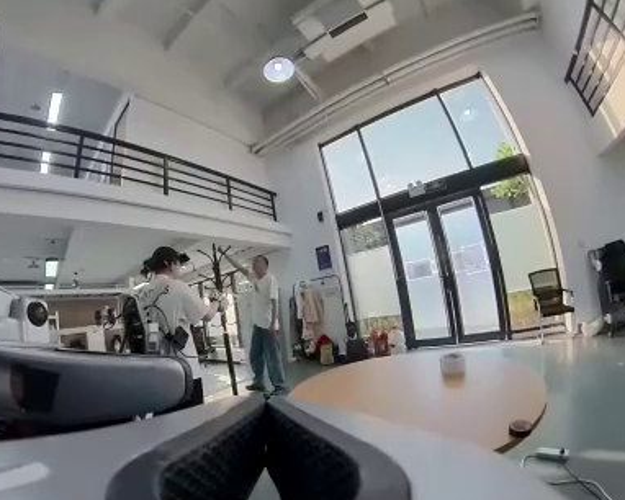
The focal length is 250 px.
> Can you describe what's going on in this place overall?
This is a bright, high-ceilinged indoor space with white walls, large windows and an upper level edged by black railings. Two people in light-coloured tops stand near a tall coat stand, and one of them is reaching an arm up towards it. A wooden table with rounded edges is in the foreground, and dark parts of a gripper show at the bottom of the view.
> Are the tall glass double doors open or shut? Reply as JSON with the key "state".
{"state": "shut"}
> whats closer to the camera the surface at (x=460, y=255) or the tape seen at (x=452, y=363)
The tape seen at (x=452, y=363).
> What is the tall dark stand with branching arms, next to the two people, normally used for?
It is normally used for hanging up coats, hats and bags.
